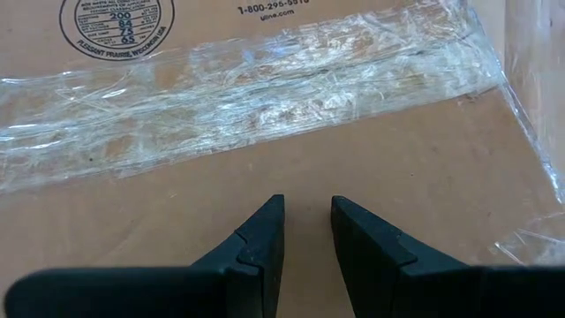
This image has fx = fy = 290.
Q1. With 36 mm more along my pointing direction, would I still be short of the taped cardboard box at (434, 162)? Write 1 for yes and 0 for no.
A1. 0

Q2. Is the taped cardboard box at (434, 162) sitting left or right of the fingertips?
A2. right

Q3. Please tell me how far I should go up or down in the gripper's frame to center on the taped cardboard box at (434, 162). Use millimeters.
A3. 15 mm up

